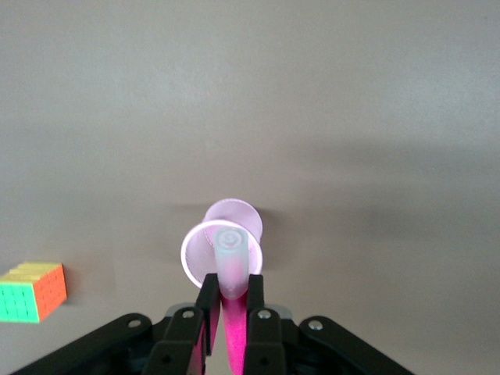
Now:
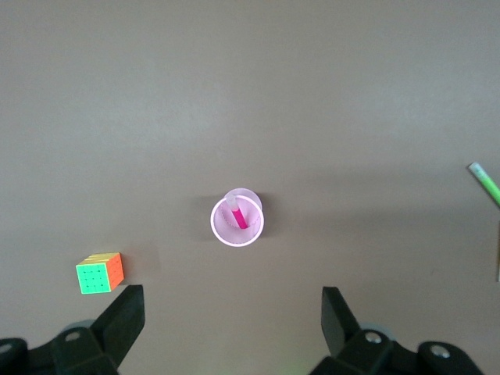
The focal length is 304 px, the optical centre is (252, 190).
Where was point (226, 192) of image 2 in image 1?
[212, 204]
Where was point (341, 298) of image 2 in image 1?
on the gripper
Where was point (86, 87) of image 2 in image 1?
[15, 20]
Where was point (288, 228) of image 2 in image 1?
[296, 261]
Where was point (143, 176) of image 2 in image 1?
[97, 166]
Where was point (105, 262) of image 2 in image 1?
[33, 283]
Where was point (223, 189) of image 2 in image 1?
[209, 197]
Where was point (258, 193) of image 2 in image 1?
[258, 208]
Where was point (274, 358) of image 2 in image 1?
out of view
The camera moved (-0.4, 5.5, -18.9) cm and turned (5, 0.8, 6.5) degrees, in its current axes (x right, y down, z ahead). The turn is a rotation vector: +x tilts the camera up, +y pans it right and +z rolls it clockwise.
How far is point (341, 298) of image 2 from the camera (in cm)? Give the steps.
In image 1: it moves with the camera, so can't triangulate
Depth ~ 13.6 cm
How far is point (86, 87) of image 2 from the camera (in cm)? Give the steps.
In image 1: (15, 20)
Lens distortion: small
Without the rotation = (15, 20) rotated by (-5, -0.8, -6.5) degrees = (2, 78)
Shift in x = 2 - 86 = -84 px
Pixels from centre = 2 - 252 = -250 px
Depth = (focal length * move right - pixels from centre * move ahead) / shift = (304 * (-0.4) - (-250) * (-18.9)) / (-84) = (-121.6 - 4725) / (-84) = -4846.6 / (-84) = 57.7 cm
